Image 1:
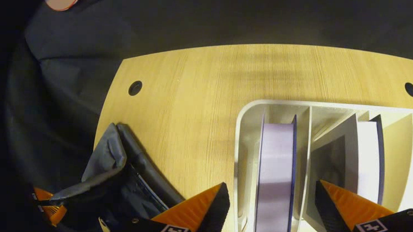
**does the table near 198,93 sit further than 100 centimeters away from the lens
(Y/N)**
N

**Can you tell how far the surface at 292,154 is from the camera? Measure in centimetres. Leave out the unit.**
12.4

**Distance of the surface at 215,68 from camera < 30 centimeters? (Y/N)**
N

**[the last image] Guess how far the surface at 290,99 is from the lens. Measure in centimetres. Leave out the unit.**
36.4

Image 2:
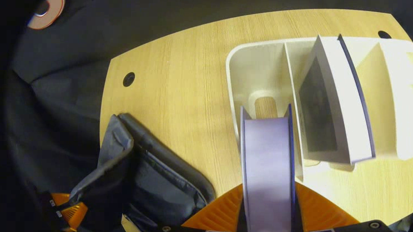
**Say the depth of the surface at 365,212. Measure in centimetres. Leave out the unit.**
22.4

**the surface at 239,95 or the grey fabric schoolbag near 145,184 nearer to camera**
surface at 239,95

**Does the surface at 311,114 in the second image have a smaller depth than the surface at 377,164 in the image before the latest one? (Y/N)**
N

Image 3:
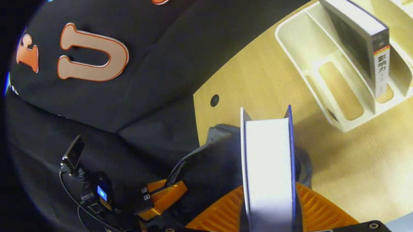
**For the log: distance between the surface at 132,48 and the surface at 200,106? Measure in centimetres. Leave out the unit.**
39.6

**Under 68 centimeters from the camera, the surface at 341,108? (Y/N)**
Y

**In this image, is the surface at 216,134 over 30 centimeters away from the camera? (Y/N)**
Y

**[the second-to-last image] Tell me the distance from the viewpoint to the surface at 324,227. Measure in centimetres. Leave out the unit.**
5.8

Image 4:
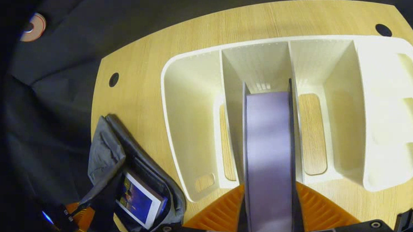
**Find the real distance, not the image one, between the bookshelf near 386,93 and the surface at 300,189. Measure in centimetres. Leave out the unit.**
16.1

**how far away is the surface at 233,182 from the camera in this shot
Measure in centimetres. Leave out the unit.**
33.5

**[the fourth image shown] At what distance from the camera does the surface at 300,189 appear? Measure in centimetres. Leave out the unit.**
10.9

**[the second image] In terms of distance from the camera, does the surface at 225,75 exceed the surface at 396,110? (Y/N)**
Y

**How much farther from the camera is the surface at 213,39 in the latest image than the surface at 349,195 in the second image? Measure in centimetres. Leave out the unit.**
16.5

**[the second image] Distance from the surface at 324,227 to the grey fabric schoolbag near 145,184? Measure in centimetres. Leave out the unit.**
42.8

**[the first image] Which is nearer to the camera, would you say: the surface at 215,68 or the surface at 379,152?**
surface at 379,152

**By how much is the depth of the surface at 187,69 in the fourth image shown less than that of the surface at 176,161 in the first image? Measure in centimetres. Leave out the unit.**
15.4

